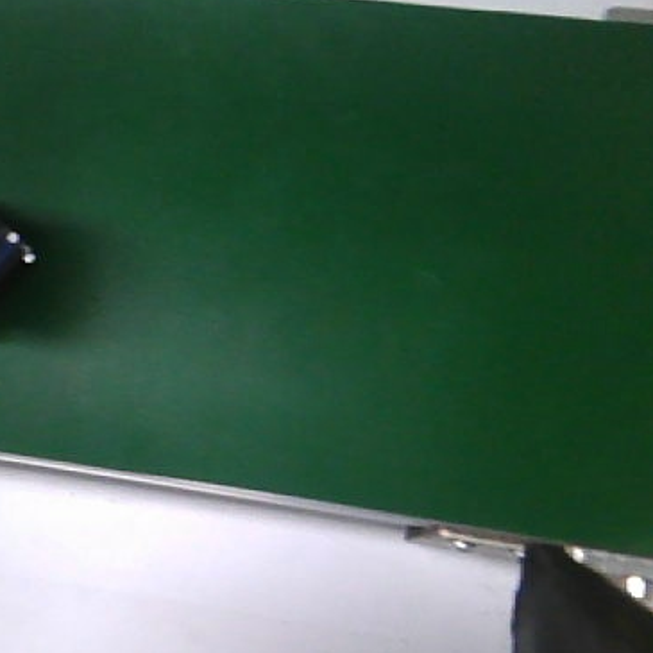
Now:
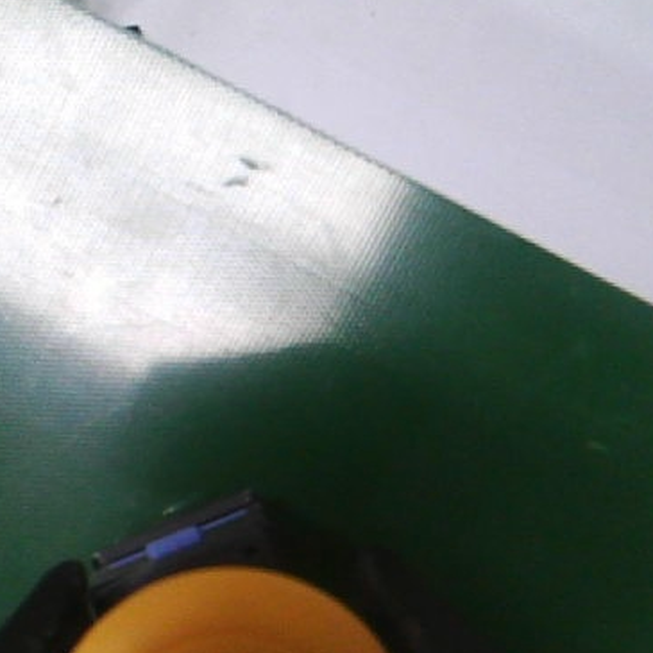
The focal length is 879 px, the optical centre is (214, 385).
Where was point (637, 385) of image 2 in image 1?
[238, 36]
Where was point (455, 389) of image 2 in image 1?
[138, 75]
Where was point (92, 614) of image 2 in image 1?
on the gripper
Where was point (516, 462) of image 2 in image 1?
[186, 101]
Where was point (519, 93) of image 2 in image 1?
out of view
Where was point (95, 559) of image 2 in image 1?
on the gripper
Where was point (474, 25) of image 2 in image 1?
out of view
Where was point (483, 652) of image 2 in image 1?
on the gripper
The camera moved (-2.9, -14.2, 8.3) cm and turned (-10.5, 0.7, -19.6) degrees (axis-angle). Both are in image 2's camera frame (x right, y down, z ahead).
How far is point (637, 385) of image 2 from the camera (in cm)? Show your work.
Same point in image 1: (238, 36)
Lens distortion: small
Corrected for the turn = (238, 36) rotated by (10.5, -0.7, 19.6) degrees = (385, -133)
Parallax in y = -133 − 385 = -518 px
Pixels from centre = -133 − 385 = -518 px
Depth = (focal length × move down − pixels from centre × move ahead) ÷ parallax = (879 × (-14.2) − (-518) × 8.3) ÷ (-518) = (-12481.8 − (-4299.4)) ÷ (-518) = -8182.4 ÷ (-518) = 15.8 cm
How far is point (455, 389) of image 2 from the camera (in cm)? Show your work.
Same point in image 1: (138, 75)
Lens distortion: small
Corrected for the turn = (138, 75) rotated by (10.5, -0.7, 19.6) degrees = (267, -129)
Parallax in y = -129 − 389 = -518 px
Pixels from centre = -129 − 385 = -514 px
Depth = (focal length × move down − pixels from centre × move ahead) ÷ parallax = (879 × (-14.2) − (-514) × 8.3) ÷ (-518) = (-12481.8 − (-4266.2)) ÷ (-518) = -8215.6 ÷ (-518) = 15.9 cm
